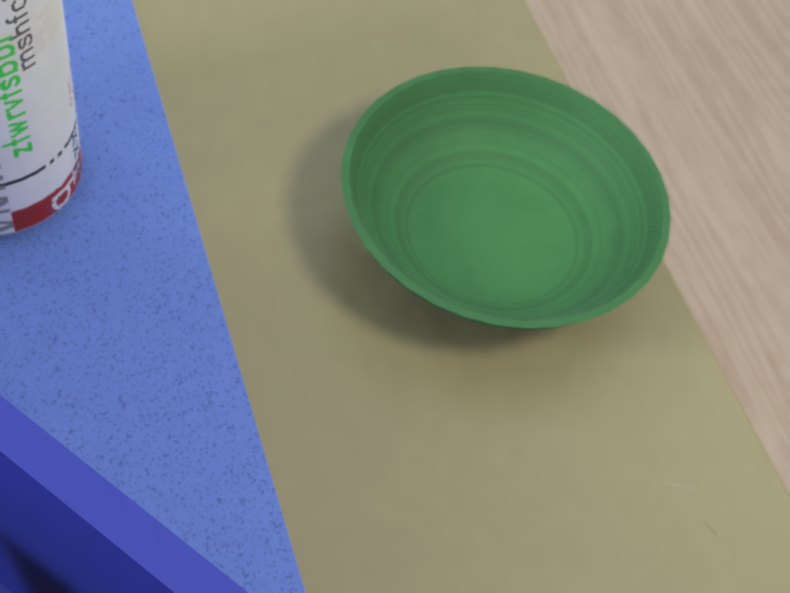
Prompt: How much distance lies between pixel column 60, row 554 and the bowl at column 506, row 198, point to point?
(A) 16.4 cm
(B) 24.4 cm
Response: B

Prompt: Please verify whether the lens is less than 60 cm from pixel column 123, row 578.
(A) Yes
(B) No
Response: A

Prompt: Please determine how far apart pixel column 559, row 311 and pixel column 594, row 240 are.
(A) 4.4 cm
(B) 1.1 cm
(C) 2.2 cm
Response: A

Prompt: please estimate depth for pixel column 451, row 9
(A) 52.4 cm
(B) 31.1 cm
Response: A

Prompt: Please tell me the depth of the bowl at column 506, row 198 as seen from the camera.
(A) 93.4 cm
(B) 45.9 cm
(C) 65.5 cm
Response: B

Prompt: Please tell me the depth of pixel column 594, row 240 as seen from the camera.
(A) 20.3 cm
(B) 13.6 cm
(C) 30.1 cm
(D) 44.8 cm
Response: D

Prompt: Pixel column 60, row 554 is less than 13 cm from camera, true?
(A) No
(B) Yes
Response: A

